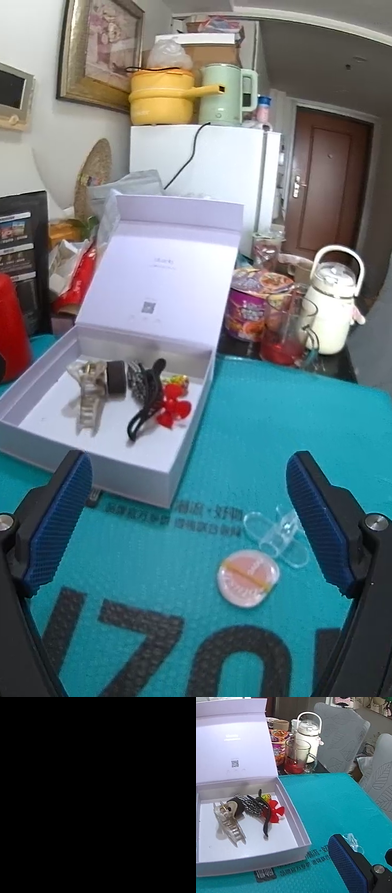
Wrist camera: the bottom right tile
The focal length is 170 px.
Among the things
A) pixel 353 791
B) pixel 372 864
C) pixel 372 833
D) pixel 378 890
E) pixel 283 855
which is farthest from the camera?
pixel 353 791

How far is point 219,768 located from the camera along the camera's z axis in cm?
38.7

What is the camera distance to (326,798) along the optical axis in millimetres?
482

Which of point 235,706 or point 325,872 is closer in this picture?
point 325,872

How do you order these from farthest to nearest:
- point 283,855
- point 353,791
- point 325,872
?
1. point 353,791
2. point 325,872
3. point 283,855

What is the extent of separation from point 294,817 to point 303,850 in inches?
3.23

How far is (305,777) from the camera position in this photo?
1.781 ft

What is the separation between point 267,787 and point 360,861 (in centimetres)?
38.6

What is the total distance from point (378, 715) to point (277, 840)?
2.412 meters

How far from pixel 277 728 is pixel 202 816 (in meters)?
0.645

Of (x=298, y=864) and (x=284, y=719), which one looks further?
(x=284, y=719)

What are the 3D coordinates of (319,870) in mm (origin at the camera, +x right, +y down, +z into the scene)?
(58, 153, 313)

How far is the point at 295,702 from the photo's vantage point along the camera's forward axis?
9.364 feet

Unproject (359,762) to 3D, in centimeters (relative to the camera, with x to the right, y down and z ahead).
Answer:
(77.3, -36.6, 179.8)

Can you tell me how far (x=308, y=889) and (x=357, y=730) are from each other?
28.19 inches

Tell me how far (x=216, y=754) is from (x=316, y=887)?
39.7 centimetres

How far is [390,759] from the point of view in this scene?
0.554 m

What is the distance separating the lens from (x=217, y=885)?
24.7 cm

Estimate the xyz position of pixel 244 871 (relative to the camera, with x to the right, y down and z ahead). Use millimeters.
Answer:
(-87, 147, 280)

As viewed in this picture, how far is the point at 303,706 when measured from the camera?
2542 mm

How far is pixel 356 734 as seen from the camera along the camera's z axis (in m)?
0.732

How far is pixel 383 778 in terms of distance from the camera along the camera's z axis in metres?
0.579

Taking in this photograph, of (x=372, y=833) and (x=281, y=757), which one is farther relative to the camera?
(x=281, y=757)
